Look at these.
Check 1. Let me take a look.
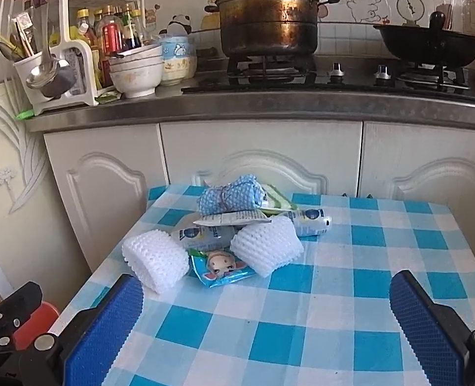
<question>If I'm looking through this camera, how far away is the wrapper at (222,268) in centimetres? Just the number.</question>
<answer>40.6</answer>
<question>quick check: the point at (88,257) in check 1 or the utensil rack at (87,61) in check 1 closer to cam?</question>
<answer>utensil rack at (87,61) in check 1</answer>
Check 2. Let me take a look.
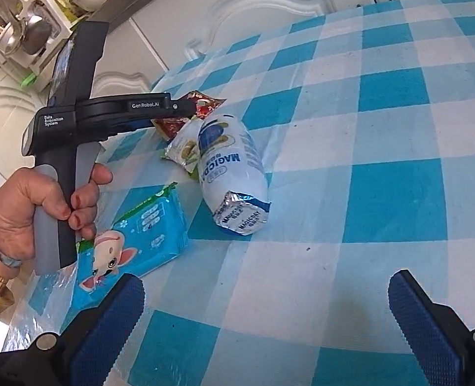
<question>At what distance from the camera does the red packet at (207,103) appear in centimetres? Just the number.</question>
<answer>32.4</answer>
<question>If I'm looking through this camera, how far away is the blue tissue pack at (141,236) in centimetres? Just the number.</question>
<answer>22.3</answer>
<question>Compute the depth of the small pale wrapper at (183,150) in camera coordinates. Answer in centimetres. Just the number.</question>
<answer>26.6</answer>
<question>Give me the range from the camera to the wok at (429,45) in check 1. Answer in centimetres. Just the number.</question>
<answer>52.8</answer>
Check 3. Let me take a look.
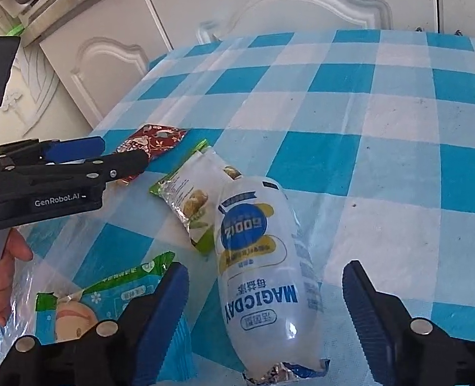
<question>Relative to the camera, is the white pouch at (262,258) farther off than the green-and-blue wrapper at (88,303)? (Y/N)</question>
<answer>N</answer>
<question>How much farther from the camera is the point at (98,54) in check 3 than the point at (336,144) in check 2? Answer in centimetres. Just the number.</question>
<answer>34.0</answer>
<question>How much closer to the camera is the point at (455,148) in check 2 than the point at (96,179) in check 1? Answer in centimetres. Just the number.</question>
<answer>59.1</answer>
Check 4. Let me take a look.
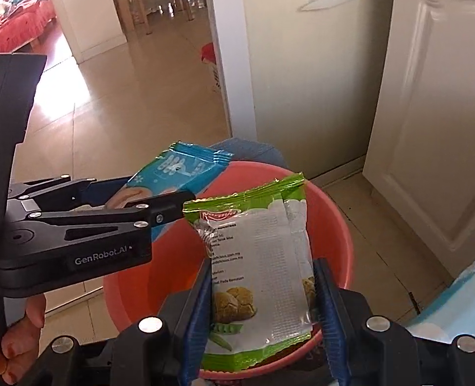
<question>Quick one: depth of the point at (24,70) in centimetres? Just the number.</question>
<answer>9.8</answer>
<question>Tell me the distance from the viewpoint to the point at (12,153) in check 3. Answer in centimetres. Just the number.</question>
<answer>17.8</answer>
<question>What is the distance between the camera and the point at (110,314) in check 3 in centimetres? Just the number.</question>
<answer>15.4</answer>
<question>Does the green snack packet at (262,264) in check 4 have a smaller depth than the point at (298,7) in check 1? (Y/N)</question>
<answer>Y</answer>
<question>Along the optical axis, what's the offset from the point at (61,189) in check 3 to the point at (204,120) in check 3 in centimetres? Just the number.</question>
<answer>13.1</answer>
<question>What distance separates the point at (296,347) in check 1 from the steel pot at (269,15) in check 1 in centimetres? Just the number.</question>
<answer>64.6</answer>
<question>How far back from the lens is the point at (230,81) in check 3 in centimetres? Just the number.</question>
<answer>31.3</answer>
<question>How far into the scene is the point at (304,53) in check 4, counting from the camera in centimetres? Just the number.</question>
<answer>55.8</answer>
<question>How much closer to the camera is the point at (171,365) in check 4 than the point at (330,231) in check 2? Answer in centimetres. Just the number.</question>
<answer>9.4</answer>
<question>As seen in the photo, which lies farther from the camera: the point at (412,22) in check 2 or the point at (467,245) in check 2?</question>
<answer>point at (412,22) in check 2</answer>
